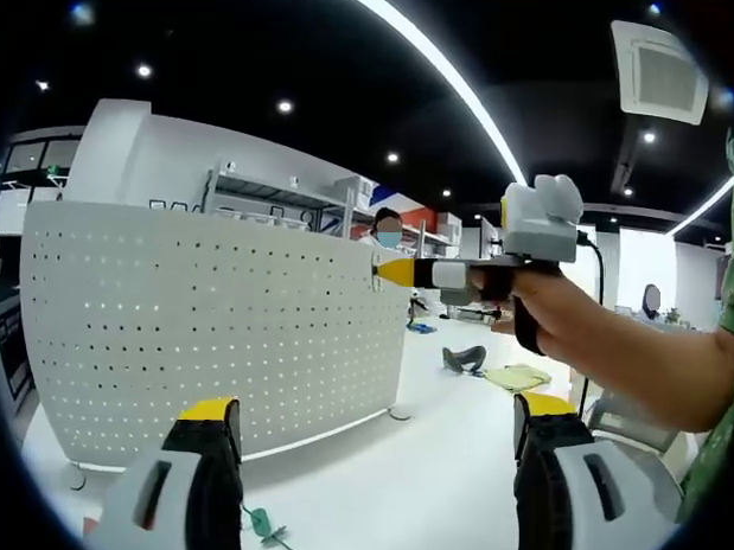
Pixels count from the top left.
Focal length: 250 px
Please estimate how far the point at column 427, row 200 lies from the point at column 306, row 471. In m, please. Straight line: 5.03 metres.
Please estimate how far the point at column 229, row 270 lies from the point at column 251, row 166. In m, please. Straight line: 2.79 metres.
Please estimate how far the point at column 466, row 236 lies from the point at column 471, row 273. In m, please. Straight line: 5.84 metres.
Could you check which is nearer to the camera, the point at column 471, row 273 or the point at column 229, row 270? The point at column 471, row 273 is nearer.
